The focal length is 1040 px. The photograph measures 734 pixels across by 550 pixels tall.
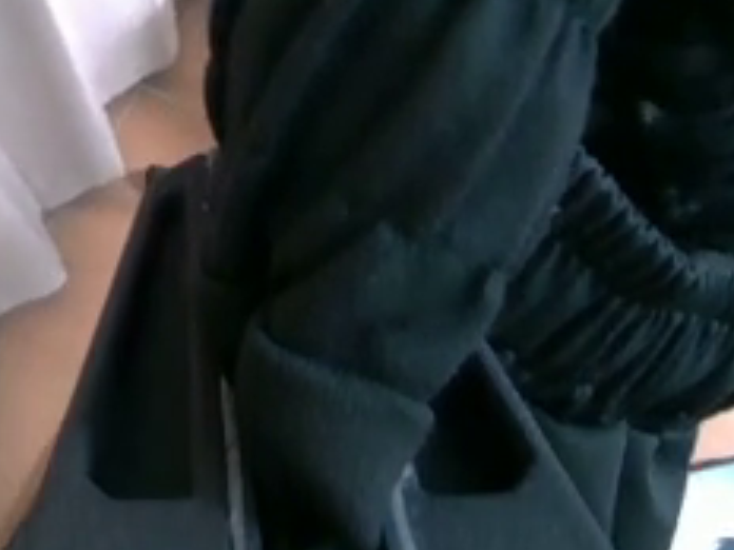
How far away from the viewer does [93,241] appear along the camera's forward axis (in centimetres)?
142.0

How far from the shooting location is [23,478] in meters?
1.271

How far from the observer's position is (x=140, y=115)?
4.944 feet

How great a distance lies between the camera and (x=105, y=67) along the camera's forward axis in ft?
4.462

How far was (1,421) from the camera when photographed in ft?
4.314

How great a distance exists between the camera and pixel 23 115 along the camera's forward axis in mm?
1171

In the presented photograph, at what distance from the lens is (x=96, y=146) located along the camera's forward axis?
1343 millimetres
